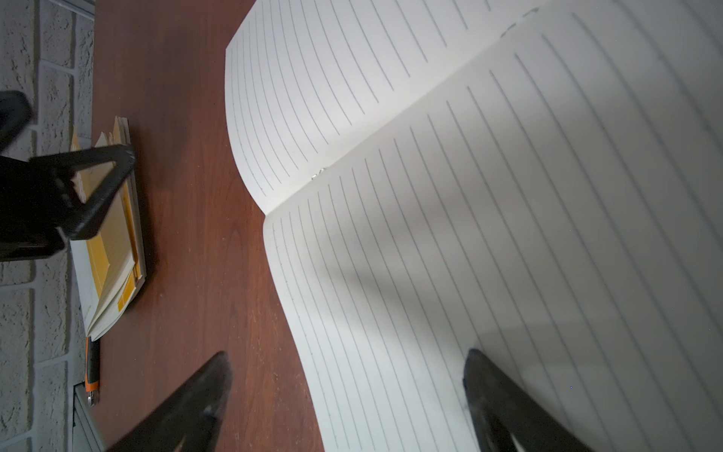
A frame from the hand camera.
| side offset the notebook at (508,234) (cm) | right: 5.4 |
| TCP to the notebook at (508,234) along tool axis (cm) | 1.5 |
